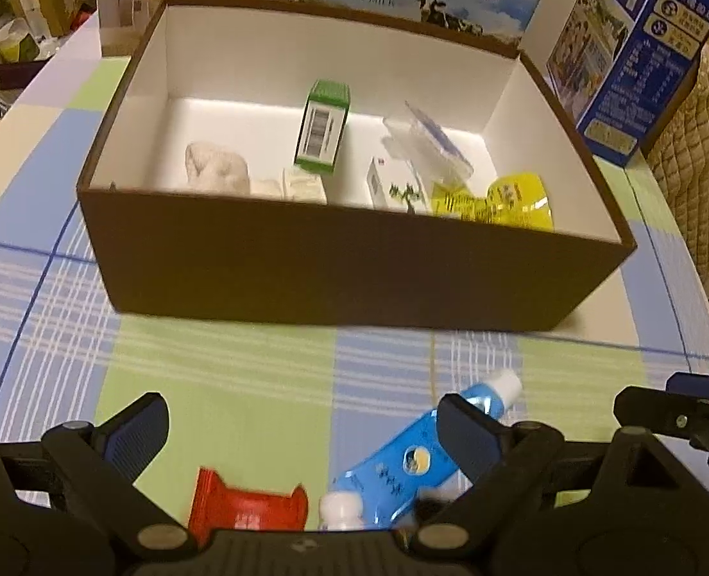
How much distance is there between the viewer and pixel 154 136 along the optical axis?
0.37 m

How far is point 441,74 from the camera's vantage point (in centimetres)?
42.7

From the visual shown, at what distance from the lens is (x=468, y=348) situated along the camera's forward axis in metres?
0.35

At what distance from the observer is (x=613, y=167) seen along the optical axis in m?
0.55

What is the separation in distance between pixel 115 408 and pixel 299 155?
8.30 inches

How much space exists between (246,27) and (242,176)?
153 mm

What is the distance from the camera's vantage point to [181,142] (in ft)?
1.28

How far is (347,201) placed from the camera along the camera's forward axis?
1.293 ft

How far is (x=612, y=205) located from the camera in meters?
0.30

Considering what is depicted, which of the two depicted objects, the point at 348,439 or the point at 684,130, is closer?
the point at 348,439

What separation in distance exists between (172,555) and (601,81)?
60.5cm

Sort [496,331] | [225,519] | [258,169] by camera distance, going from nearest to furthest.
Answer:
[225,519], [496,331], [258,169]

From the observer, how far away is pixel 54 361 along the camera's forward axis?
26.2cm

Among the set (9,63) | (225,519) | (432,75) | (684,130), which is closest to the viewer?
(225,519)

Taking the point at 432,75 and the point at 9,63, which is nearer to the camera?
the point at 432,75

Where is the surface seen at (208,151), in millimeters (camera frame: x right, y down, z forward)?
(-102, -97, 317)

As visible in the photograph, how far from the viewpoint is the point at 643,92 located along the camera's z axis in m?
0.46

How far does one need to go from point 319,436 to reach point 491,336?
0.16 m

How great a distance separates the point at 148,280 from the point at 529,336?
285mm

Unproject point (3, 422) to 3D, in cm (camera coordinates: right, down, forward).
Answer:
(-21.4, 8.5, 22.9)

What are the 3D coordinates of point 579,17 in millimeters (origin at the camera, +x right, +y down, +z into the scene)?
(337, -385, 558)

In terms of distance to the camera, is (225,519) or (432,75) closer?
(225,519)

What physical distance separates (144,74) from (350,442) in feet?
0.97
